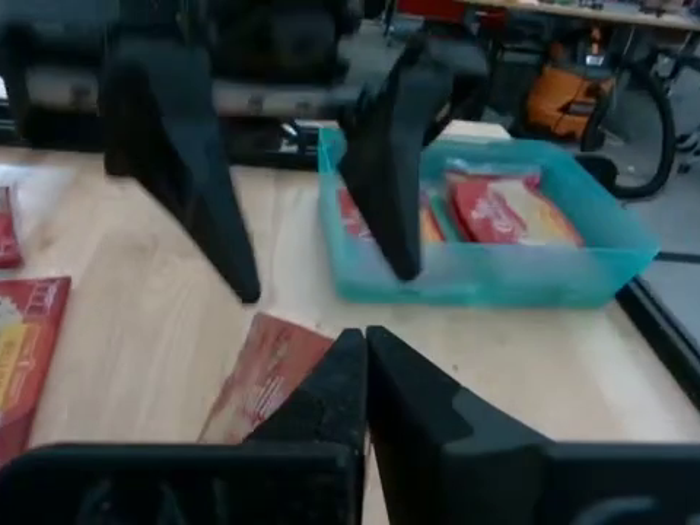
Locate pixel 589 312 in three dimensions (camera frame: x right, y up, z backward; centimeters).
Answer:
(19.8, -4.2, -40.5)

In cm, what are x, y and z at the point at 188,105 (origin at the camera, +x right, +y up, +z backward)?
(-4.8, 4.6, -13.6)

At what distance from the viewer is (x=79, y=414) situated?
0.837ft

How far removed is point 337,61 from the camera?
0.600 ft

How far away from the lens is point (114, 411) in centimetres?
26.1

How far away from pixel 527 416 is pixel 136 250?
31.3 centimetres

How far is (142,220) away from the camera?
0.399 m

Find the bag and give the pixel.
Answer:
(276, 371)

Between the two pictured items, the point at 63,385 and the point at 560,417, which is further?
the point at 560,417

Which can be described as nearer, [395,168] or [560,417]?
[395,168]

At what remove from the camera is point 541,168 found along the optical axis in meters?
0.511

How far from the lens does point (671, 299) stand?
6.152 feet

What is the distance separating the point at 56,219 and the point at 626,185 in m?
2.754

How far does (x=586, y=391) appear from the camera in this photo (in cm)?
33.7

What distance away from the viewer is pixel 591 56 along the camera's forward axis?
104.99 inches

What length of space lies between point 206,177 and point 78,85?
0.173 feet

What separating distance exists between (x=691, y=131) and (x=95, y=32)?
363.8cm

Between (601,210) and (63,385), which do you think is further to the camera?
(601,210)
